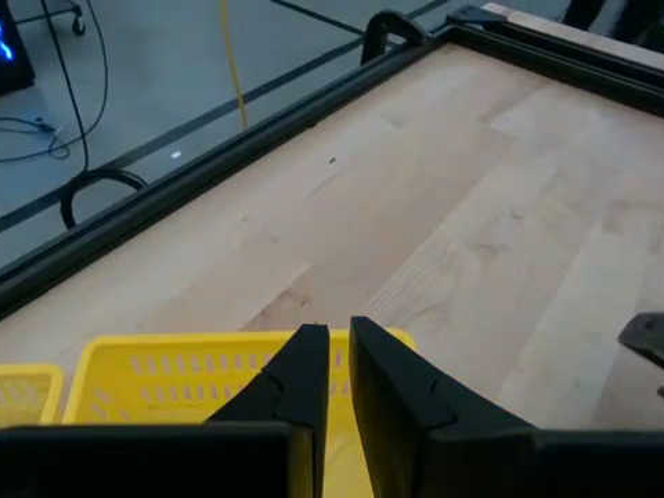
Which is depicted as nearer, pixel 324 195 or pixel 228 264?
pixel 228 264

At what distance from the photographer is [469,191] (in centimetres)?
38.7

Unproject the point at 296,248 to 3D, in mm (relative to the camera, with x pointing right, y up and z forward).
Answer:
(-26, 0, 324)

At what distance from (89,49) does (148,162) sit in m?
1.073

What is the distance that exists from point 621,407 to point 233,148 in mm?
322

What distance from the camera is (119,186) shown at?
59.26 inches

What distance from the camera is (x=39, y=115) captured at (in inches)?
72.13

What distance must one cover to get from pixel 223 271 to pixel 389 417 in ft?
0.791

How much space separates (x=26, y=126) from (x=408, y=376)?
220.2 centimetres

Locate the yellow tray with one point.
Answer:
(181,372)

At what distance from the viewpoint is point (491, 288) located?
0.318 metres

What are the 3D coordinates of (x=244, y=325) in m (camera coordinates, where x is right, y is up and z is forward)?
(-0.055, -0.048, 0.275)

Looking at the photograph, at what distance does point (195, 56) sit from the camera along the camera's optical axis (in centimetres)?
229.1

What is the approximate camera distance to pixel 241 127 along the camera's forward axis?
189.3 centimetres

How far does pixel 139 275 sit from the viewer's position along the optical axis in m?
0.291

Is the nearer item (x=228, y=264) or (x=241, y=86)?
(x=228, y=264)

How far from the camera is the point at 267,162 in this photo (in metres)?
0.388

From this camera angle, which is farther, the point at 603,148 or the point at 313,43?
the point at 313,43
